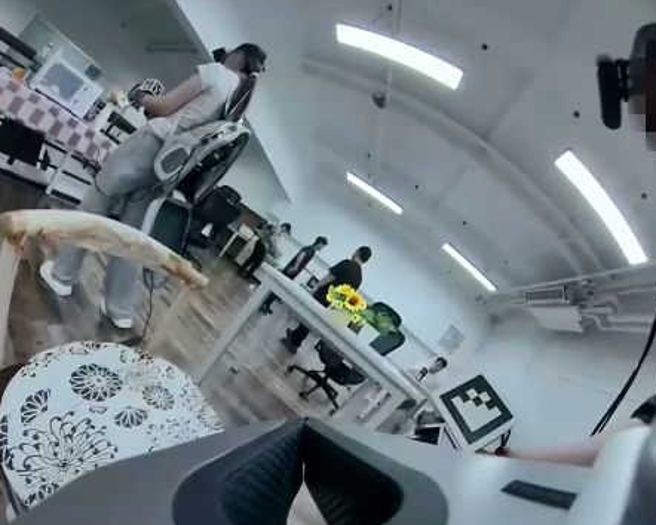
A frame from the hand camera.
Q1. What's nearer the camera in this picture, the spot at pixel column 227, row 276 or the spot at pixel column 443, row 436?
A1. The spot at pixel column 443, row 436.

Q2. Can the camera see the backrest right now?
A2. Yes.

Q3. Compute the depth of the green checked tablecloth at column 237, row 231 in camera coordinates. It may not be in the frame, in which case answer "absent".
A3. absent

